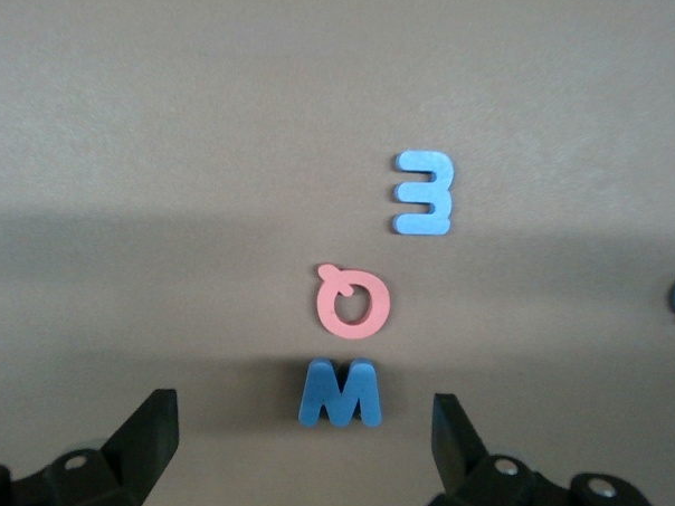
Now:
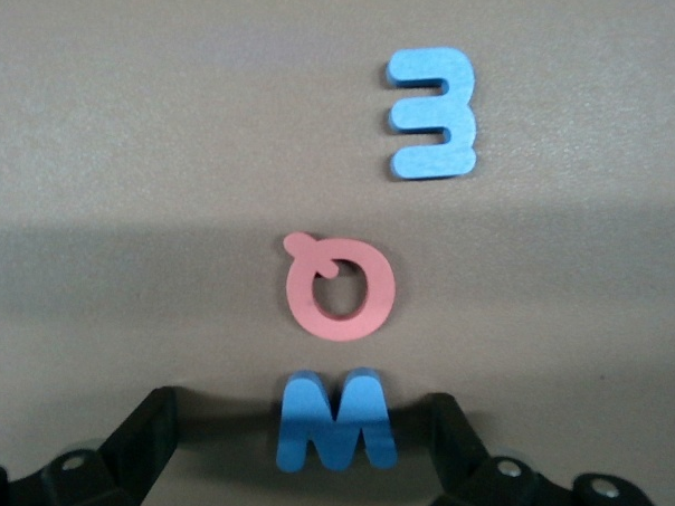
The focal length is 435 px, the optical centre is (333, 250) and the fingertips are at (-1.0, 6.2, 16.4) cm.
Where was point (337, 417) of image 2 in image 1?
[343, 391]
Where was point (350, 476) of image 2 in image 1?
[347, 429]
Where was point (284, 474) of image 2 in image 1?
[301, 427]
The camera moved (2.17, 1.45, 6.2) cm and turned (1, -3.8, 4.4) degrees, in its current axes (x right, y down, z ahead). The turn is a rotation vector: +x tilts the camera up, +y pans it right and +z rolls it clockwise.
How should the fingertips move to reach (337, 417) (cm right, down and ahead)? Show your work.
Match in image 1: (343, 391)
Lens distortion: small
Without the rotation = (343, 391) rotated by (-1, 3.8, -4.4) degrees = (383, 398)
Disparity in x = 383 - 337 = 46 px
Pixels from centre = 383 - 333 = 50 px
Depth = (focal length · move right - pixels from centre · move ahead) / disparity = (435 · 2.17 - 50 · 6.2) / 46 = (943.95 - 310) / 46 = 633.95 / 46 = 13.8 cm
Right of the camera = (x - centre x) · depth / focal length = (337 - 333) · 13.8 / 435 = 0.1 cm
Down from the camera = (y - centre y) · depth / focal length = (417 - 250) · 13.8 / 435 = 5.3 cm
Offset = (right, down, depth) - fingertips = (0.1, 5.3, 13.8) - (-1.0, 6.2, 16.4) = (1.1, -0.9, -2.6) cm
Between the fingers? maybe
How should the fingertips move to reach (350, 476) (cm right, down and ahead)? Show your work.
Match in image 1: (347, 429)
Lens distortion: small
Without the rotation = (347, 429) rotated by (-1, 3.8, -4.4) degrees = (390, 436)
Disparity in x = 390 - 350 = 40 px
Pixels from centre = 390 - 333 = 57 px
Depth = (focal length · move right - pixels from centre · move ahead) / disparity = (435 · 2.17 - 57 · 6.2) / 40 = (943.95 - 353.4) / 40 = 590.55 / 40 = 14.8 cm
Right of the camera = (x - centre x) · depth / focal length = (350 - 333) · 14.8 / 435 = 0.6 cm
Down from the camera = (y - centre y) · depth / focal length = (476 - 250) · 14.8 / 435 = 7.7 cm
Offset = (right, down, depth) - fingertips = (0.6, 7.7, 14.8) - (-1.0, 6.2, 16.4) = (1.6, 1.5, -1.6) cm
Between the fingers? maybe
